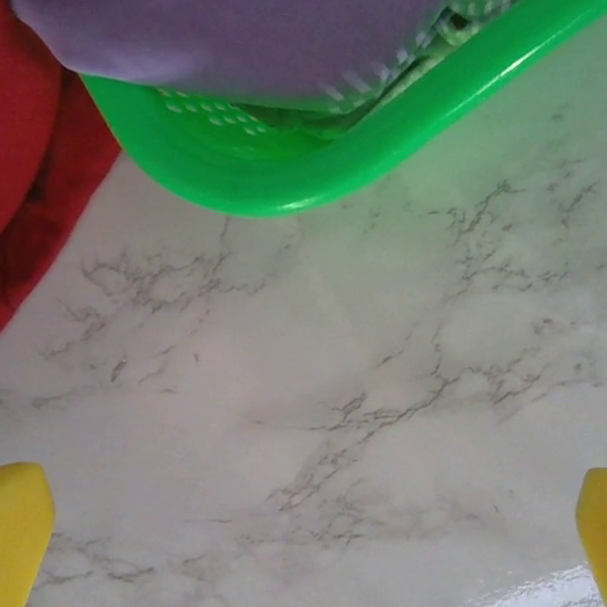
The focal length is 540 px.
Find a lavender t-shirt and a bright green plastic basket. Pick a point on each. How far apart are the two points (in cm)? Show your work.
Lavender t-shirt: at (240, 29), depth ~ 17.5 cm
Bright green plastic basket: at (225, 161), depth ~ 17.0 cm
Gap across the image ~ 4.5 cm
Depth gap = 17.5 - 17.0 = 0.5 cm
Distance = sqrt(gap across the image**2 + depth gap**2) = sqrt(4.5**2 + 0.5**2) = 4.5 cm
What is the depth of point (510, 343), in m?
0.228
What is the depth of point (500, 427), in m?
0.228
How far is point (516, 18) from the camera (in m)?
0.145
